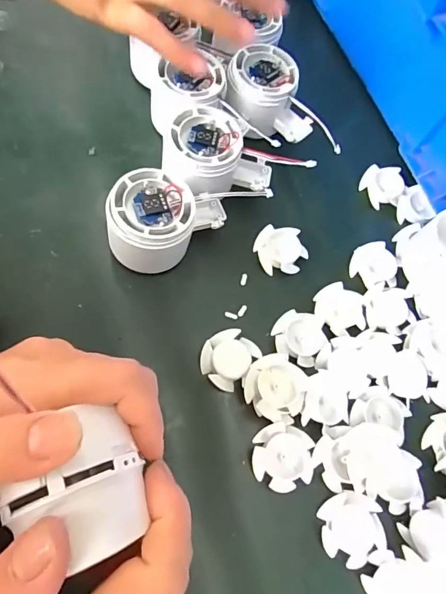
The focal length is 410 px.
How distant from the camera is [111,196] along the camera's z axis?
26.8 centimetres

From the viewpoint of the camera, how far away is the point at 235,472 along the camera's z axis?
0.877 ft

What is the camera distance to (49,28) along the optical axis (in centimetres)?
33.9

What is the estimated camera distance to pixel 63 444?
0.429ft

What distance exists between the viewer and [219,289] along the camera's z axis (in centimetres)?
31.2

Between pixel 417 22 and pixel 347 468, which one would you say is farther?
pixel 417 22

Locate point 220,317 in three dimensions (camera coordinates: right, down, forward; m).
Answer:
(-0.002, 0.015, 0.304)

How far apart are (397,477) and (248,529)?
0.337ft

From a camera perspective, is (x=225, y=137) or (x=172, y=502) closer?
(x=172, y=502)

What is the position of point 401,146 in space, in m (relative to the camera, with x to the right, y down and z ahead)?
(0.161, -0.136, 0.371)

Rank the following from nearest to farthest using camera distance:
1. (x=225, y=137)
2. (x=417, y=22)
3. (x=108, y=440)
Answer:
1. (x=108, y=440)
2. (x=225, y=137)
3. (x=417, y=22)

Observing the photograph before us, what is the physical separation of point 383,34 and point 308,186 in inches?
6.76

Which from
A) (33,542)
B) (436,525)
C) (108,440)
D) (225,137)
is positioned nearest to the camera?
(33,542)

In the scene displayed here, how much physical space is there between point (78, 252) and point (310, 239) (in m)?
0.184

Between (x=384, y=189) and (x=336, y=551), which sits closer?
(x=336, y=551)

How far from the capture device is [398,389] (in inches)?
11.63

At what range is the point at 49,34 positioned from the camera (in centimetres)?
34.2

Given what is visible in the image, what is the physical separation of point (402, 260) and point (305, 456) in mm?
178

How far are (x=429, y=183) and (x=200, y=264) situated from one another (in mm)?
221

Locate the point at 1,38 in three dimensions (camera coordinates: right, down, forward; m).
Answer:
(-0.186, -0.217, 0.342)

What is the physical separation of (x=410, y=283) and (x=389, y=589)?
8.28 inches

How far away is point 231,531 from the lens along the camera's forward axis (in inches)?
9.96

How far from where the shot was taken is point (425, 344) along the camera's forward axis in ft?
1.011
